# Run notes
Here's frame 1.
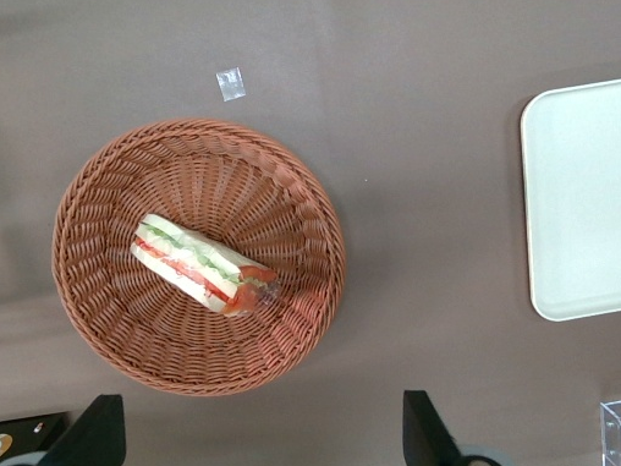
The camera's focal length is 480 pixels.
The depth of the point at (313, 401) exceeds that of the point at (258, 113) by 76 millimeters.
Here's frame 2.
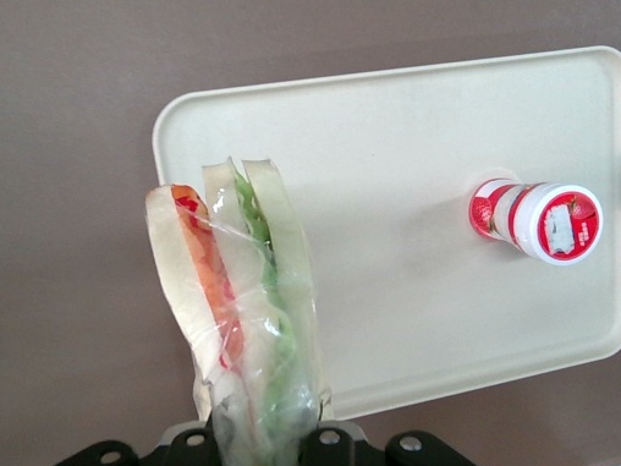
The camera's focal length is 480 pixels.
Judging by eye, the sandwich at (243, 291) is 151 millimeters from the camera.
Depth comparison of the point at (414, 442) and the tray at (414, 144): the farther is the tray at (414, 144).
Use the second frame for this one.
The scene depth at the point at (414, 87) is 356 millimeters.
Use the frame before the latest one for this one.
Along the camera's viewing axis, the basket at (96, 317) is 496 millimeters out.
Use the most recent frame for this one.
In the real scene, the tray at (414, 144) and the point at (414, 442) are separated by 282 millimeters, point to point.
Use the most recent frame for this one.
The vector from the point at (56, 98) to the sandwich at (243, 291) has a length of 242 millimeters.
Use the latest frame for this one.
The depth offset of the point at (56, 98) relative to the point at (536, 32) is -62 millimeters.
